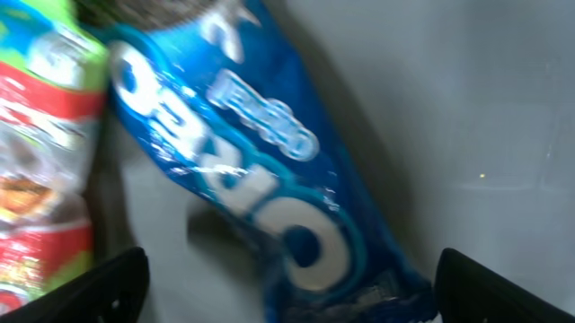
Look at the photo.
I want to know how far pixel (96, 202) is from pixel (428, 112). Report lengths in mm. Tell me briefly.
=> In the real scene, pixel (96, 202) and pixel (428, 112) are separated by 127 mm, point to point.
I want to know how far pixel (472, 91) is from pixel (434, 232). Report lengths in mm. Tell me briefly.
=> In the real scene, pixel (472, 91) and pixel (434, 232) are separated by 55 mm, point to point.
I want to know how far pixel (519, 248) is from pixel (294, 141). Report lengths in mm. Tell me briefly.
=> In the real scene, pixel (519, 248) and pixel (294, 141) are separated by 106 mm, point to point.
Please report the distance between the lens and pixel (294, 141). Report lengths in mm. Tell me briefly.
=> In camera coordinates, pixel (294, 141) has a depth of 84 mm.
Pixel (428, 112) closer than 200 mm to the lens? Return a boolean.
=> true
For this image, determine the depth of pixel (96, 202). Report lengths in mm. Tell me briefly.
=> In this image, the depth of pixel (96, 202) is roughly 109 mm.
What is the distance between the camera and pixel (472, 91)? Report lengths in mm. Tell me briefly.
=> In camera coordinates, pixel (472, 91) has a depth of 103 mm.
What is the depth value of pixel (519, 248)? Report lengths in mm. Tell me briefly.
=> The range from the camera to pixel (519, 248) is 117 mm.
